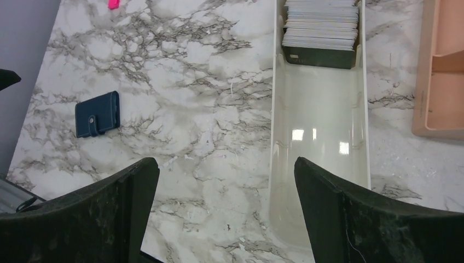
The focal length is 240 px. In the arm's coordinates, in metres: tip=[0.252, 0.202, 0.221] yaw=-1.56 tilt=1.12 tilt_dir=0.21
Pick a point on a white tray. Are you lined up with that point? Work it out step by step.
White tray: pixel (319, 94)
Going straight down, the gripper lands at: (284, 174)
Error right in the image ≈ 0.056 m
Error up in the image ≈ 0.110 m
Image right, in the arm's axes = (cos(yaw), sin(yaw)) = (cos(-1.56), sin(-1.56)) = (0.011, -1.000)
Image up, in the arm's axes = (-sin(yaw), cos(yaw)) = (1.000, 0.011)
Move = error right × image right + error up × image up = 0.056 × (0.011, -1.000) + 0.110 × (1.000, 0.011) = (0.111, -0.055) m
Goal = tip + move = (0.252, 0.202) + (0.111, -0.055) = (0.363, 0.147) m
Distance to move = √(0.111² + (-0.055)²) = 0.124 m
Lined up (within 0.02 m)? 0.124 ≥ 0.02, so no
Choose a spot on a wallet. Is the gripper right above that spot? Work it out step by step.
Wallet: pixel (97, 110)
Going straight down, the gripper lands at: (284, 174)
Error right in the image ≈ -0.357 m
Error up in the image ≈ 0.130 m
Image right, in the arm's axes = (cos(yaw), sin(yaw)) = (cos(-1.56), sin(-1.56)) = (0.011, -1.000)
Image up, in the arm's axes = (-sin(yaw), cos(yaw)) = (1.000, 0.011)
Move = error right × image right + error up × image up = -0.357 × (0.011, -1.000) + 0.130 × (1.000, 0.011) = (0.126, 0.358) m
Goal = tip + move = (0.252, 0.202) + (0.126, 0.358) = (0.378, 0.560) m
Distance to move = √(0.126² + 0.358²) = 0.380 m
Lined up (within 0.02 m)? 0.380 ≥ 0.02, so no
